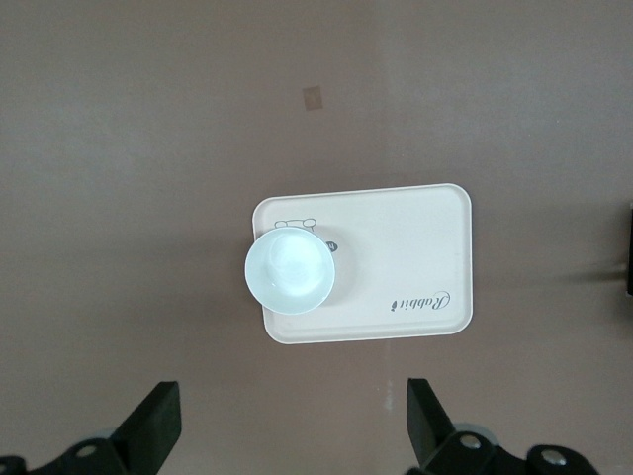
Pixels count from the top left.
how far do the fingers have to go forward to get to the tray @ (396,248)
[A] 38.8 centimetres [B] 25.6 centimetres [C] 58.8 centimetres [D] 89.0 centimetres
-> [A] 38.8 centimetres
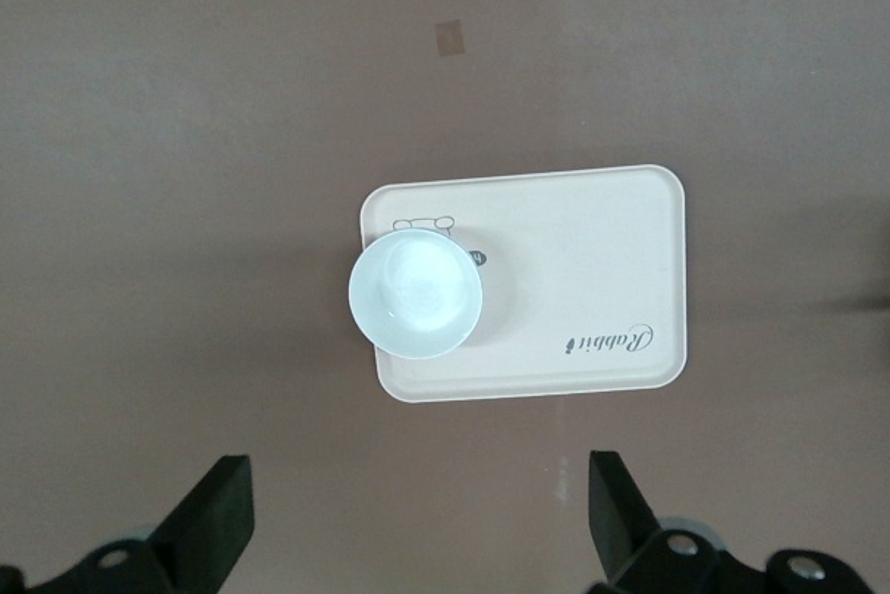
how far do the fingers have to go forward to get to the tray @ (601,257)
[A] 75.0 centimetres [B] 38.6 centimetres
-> [B] 38.6 centimetres
